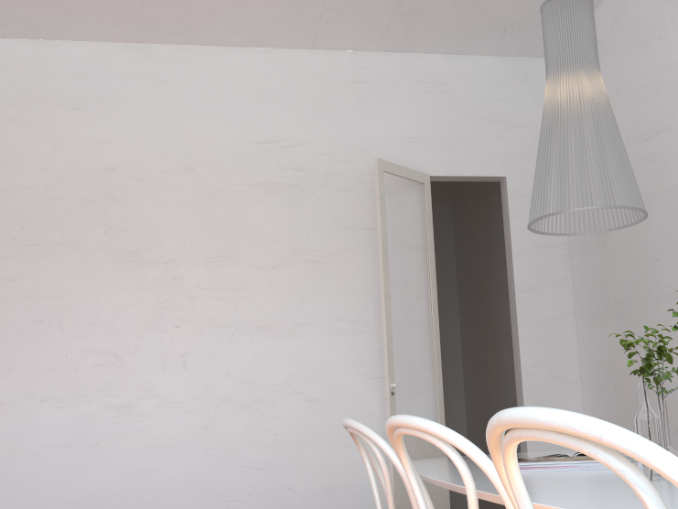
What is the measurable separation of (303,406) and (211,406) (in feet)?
1.48

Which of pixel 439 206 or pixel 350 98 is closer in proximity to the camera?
pixel 350 98

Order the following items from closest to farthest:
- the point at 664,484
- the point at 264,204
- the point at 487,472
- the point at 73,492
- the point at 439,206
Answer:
1. the point at 487,472
2. the point at 664,484
3. the point at 73,492
4. the point at 264,204
5. the point at 439,206

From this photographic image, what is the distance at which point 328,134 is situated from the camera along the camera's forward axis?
14.4 ft

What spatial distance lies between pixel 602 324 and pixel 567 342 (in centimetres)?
32

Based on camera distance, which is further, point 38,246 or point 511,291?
point 511,291

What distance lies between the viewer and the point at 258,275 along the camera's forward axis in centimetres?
417

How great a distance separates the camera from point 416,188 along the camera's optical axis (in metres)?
4.29

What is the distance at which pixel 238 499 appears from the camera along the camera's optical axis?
3.93 meters

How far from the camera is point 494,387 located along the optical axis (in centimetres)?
569

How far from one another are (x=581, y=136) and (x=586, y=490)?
1.06 m

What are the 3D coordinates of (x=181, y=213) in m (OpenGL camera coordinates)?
(-0.80, 0.21, -4.18)

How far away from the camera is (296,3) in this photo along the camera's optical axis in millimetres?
3971

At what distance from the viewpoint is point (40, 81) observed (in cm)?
423

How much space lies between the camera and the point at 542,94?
460 cm

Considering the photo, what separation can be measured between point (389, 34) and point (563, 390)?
6.90 feet

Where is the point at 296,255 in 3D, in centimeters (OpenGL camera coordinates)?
(-22, -1, -422)

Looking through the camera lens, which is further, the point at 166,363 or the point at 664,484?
the point at 166,363

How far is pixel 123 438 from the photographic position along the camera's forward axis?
12.9 feet

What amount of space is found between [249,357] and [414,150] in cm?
143

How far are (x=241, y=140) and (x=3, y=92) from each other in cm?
120

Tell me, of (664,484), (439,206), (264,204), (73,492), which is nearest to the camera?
(664,484)

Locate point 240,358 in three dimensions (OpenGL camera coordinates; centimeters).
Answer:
(-49, -52, -407)
